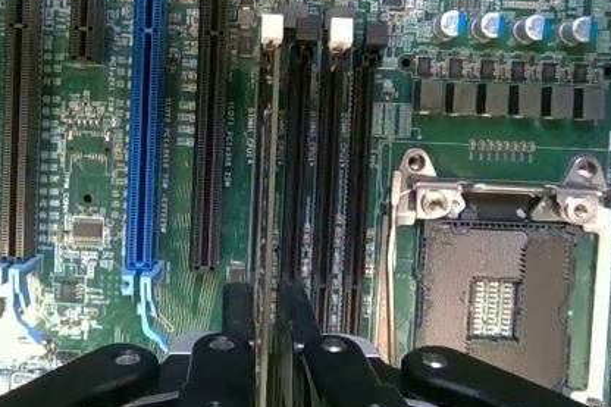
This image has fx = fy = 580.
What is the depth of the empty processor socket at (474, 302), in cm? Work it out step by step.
True size ≈ 4.8 cm
Edge pixels: (421, 299), (566, 308)
Apparent size = √((566 − 421)² + (308 − 299)²) = 145 px
Distance from the camera = focal length × true size / apparent size = 580 × 4.8 / 145 = 19.2 cm
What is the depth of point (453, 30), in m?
0.18
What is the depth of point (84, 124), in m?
0.19
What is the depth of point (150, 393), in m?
0.10
